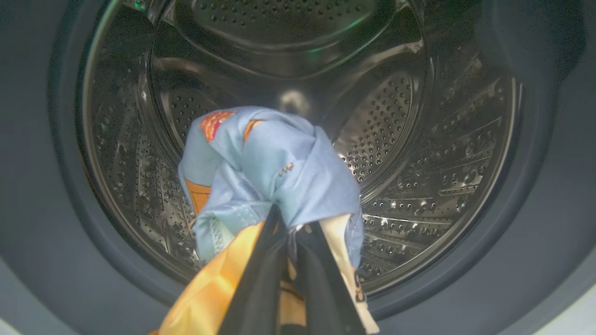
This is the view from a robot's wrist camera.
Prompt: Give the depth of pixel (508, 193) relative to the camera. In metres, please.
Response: Roughly 0.189 metres

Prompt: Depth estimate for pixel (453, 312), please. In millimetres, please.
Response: Roughly 181 millimetres

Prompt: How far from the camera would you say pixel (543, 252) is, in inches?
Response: Roughly 5.6 inches

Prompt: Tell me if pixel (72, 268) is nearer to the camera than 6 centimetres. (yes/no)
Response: No

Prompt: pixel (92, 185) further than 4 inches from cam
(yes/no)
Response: Yes

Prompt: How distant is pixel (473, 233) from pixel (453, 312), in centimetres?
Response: Roughly 7.6 centimetres

